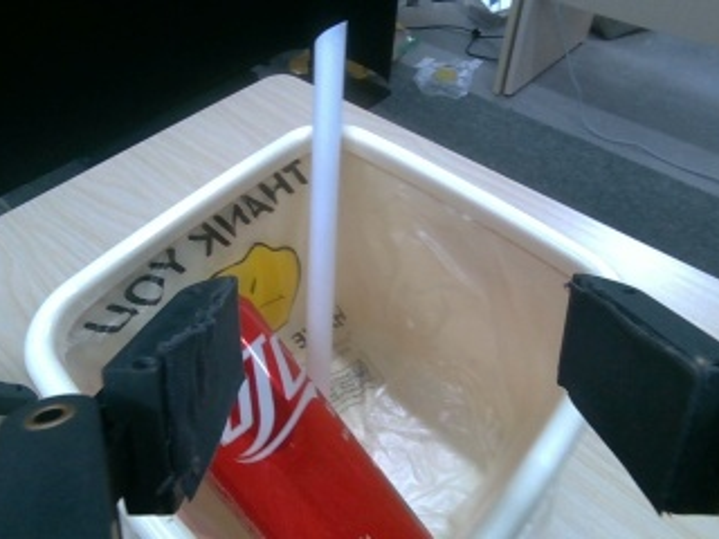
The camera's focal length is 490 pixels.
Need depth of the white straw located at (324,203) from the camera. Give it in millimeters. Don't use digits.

two hundred ten millimetres

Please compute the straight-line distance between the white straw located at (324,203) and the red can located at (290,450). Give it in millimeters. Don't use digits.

one hundred millimetres

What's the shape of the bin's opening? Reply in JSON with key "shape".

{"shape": "rounded rectangle"}

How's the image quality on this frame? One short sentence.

It's a bit soft and grainy, but the main objects are easy to make out.

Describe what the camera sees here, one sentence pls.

Two dark gripper fingers are over a cream bin on a light wood-look surface, with a red can with white lettering and a white straw-like tube in view and a clear plastic liner inside the bin.

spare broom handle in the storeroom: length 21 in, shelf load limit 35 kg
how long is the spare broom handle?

21 in

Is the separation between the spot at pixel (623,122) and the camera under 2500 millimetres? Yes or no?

yes

